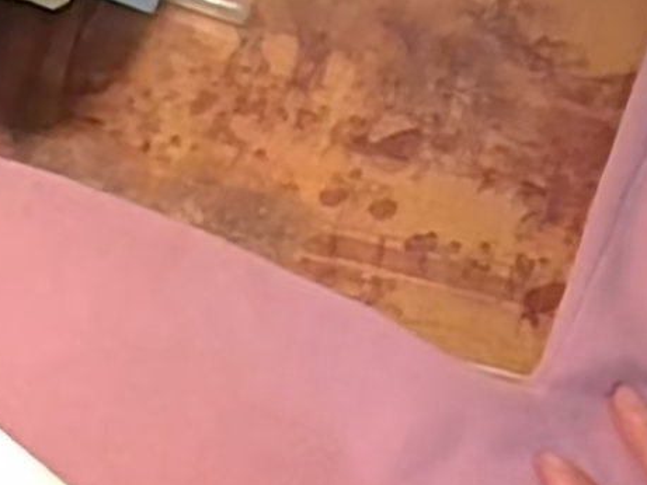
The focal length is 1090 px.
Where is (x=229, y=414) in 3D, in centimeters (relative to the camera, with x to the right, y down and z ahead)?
(-3.2, 5.9, 37.3)

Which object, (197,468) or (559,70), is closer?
(197,468)

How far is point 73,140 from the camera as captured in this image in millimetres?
437

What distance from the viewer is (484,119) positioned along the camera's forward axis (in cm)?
44.3

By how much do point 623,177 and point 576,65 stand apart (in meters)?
0.067

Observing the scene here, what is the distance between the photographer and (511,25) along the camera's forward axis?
470 millimetres

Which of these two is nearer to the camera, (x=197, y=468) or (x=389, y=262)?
(x=197, y=468)

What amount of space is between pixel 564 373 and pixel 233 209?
14.1cm

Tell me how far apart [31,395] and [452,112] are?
7.82 inches

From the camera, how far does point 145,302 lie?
1.292 feet

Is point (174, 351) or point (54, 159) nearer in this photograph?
point (174, 351)

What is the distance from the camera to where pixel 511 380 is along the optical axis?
14.58 inches

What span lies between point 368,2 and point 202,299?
0.539ft

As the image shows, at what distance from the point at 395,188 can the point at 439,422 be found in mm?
105

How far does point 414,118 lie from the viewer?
0.444 m

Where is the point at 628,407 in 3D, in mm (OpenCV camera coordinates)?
(103, 56, 364)

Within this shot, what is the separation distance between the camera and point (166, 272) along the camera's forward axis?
39.8 cm

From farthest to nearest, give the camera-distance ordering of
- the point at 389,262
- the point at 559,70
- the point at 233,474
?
the point at 559,70 > the point at 389,262 > the point at 233,474

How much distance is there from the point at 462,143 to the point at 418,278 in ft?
0.214

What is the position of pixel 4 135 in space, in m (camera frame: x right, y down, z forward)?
(-0.127, -0.043, 0.438)

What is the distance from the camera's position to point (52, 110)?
44.4cm

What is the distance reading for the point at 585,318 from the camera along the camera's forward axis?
37.8cm

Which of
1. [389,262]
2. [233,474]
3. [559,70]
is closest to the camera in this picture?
[233,474]
